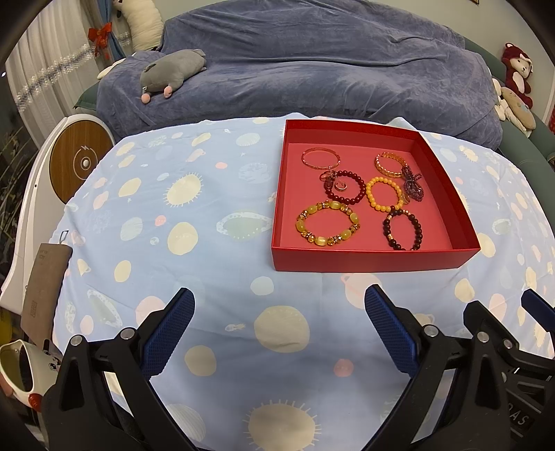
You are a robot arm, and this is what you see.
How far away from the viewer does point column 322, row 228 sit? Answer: around 25.0 centimeters
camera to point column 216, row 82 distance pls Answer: around 77.7 centimeters
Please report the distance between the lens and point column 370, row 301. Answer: around 9.7 centimeters
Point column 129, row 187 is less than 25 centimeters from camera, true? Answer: no
